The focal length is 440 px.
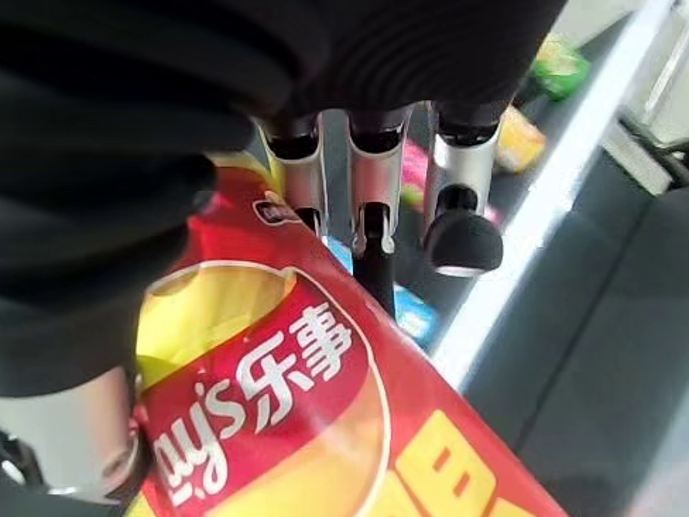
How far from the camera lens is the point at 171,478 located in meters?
0.087

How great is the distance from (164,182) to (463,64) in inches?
2.13

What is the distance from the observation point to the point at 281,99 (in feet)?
0.220

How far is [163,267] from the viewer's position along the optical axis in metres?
0.070

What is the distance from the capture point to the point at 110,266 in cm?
6.1

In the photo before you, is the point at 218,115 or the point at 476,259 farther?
the point at 476,259

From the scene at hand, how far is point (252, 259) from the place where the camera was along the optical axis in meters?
0.106

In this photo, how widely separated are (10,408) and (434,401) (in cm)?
7.7

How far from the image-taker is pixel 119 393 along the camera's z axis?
7.4cm

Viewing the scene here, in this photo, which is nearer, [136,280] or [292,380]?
[136,280]

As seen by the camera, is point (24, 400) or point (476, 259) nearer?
point (24, 400)

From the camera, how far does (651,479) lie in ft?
1.967

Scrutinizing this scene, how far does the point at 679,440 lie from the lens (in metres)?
0.604

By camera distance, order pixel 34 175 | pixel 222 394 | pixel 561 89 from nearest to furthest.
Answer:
pixel 34 175 < pixel 222 394 < pixel 561 89

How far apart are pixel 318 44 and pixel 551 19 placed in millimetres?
39

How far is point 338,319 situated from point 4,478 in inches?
30.55

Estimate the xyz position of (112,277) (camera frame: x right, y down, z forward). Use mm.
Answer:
(-32, 3, 61)

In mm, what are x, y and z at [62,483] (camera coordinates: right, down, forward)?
(-49, 39, 75)

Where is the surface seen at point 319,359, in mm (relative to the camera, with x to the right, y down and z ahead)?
(-5, 22, 95)

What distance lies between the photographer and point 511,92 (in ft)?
0.309

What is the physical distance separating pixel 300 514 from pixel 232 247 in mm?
60

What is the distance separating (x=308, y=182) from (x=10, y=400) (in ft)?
0.328

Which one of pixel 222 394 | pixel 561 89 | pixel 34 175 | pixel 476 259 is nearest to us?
pixel 34 175
